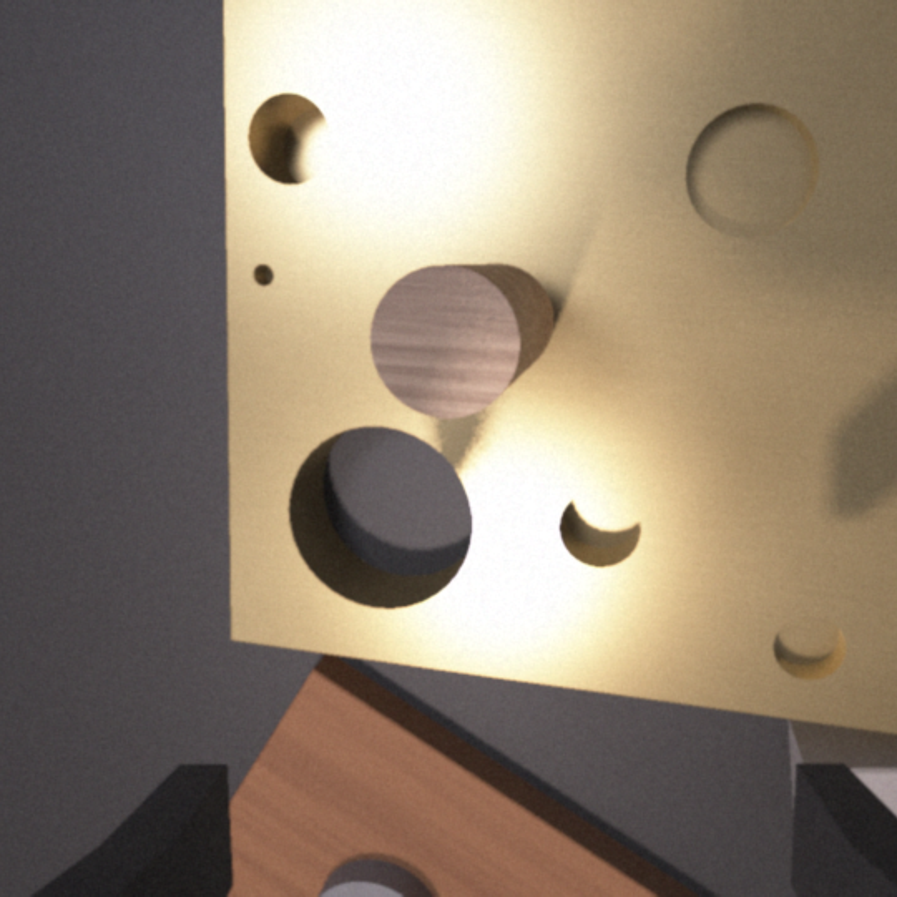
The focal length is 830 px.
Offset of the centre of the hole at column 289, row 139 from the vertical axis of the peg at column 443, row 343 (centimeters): 6.1
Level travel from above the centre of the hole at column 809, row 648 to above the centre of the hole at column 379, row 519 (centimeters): 10.5
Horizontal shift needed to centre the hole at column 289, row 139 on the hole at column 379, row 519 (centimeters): 9.0
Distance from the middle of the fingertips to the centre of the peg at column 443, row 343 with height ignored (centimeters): 6.6
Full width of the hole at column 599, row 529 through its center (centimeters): 1.9
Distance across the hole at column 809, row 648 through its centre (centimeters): 1.6
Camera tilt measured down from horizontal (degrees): 72
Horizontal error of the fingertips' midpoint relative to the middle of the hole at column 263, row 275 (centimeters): 10.2
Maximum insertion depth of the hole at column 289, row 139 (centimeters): 1.9
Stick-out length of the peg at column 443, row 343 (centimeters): 5.3
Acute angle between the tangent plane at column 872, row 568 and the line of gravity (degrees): 90
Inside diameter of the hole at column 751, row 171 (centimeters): 2.7
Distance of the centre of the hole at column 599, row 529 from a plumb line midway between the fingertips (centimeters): 1.7
